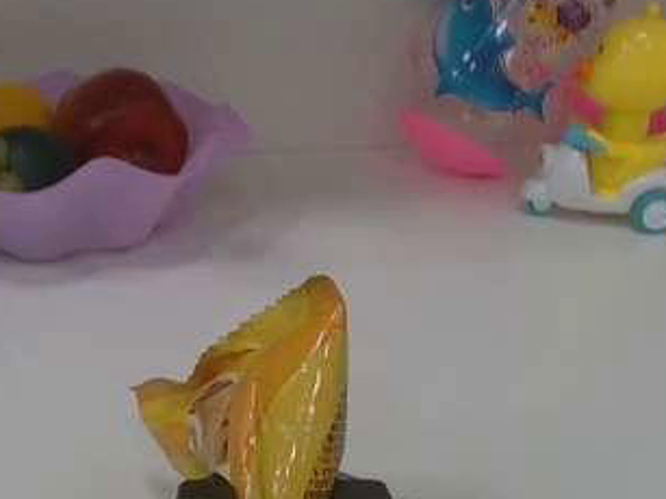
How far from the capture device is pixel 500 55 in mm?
530

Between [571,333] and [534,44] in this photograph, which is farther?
[534,44]

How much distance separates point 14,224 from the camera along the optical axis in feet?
1.243

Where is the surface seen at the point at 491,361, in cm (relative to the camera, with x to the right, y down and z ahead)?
(6.5, 4.7, 36.3)

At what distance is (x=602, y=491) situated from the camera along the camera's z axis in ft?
0.942

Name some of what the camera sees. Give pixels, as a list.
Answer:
- yellow-gold crinkly packet [259, 424]

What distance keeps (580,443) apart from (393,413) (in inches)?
2.63

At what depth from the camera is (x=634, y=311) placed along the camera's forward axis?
419mm

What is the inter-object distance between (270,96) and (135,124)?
161 millimetres

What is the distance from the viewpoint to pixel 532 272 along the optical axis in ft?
1.487

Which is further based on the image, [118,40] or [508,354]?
[118,40]

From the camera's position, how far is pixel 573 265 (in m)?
0.464

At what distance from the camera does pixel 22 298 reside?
0.373 meters

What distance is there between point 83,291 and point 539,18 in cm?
31.7

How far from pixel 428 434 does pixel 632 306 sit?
0.164 m

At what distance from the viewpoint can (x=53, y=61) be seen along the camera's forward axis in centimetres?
54.1

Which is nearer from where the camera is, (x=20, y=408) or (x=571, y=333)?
(x=20, y=408)

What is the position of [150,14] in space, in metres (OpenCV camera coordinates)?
(-0.119, -0.153, 0.551)
